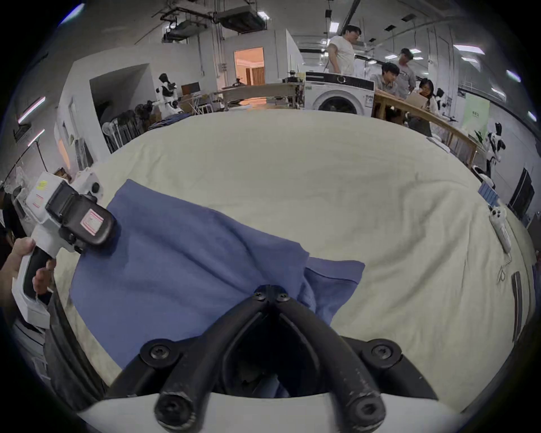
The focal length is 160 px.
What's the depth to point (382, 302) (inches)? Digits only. 3.8
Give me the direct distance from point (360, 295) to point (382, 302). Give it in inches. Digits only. 0.9
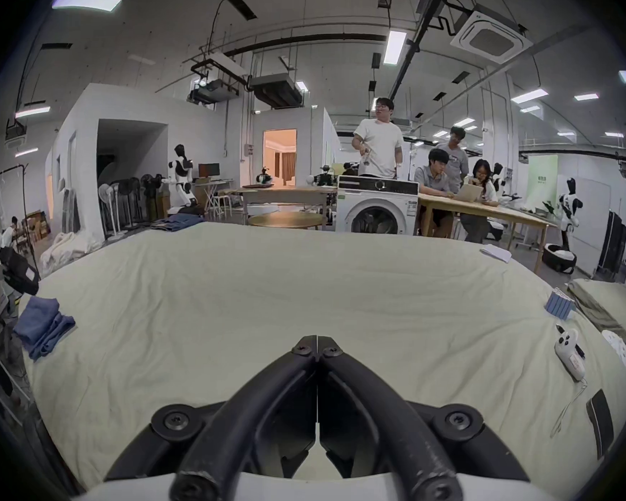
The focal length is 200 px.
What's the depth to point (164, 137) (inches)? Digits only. 138.9
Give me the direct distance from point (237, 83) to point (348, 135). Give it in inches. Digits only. 191.1
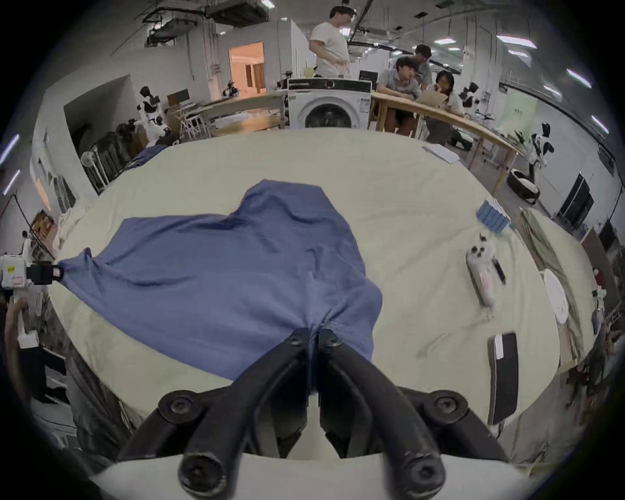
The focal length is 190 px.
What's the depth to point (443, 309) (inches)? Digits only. 9.0
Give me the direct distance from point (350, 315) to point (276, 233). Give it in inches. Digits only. 7.3
